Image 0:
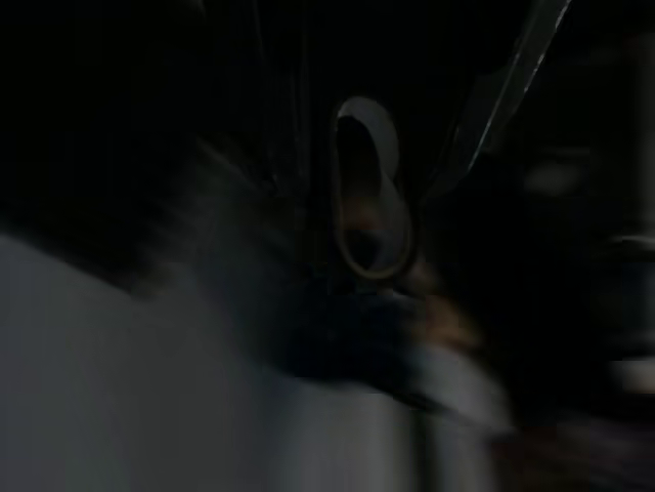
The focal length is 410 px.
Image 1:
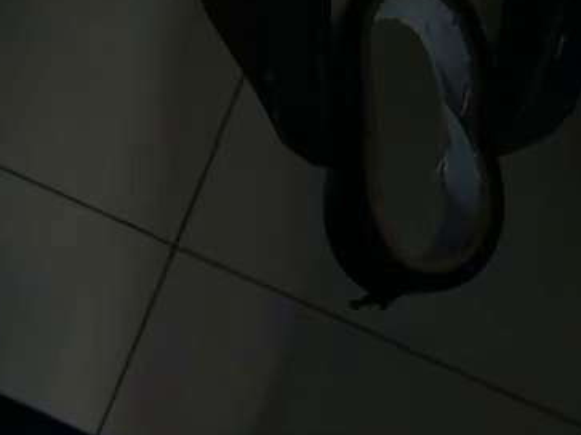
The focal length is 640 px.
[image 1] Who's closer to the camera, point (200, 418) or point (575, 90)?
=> point (575, 90)
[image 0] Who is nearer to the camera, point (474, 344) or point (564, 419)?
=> point (564, 419)
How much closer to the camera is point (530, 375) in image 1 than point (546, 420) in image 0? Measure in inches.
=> 6.2
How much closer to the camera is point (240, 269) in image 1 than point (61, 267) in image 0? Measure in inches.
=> 4.4
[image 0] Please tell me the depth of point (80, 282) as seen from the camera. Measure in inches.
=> 32.3
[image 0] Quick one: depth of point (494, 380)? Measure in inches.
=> 33.4
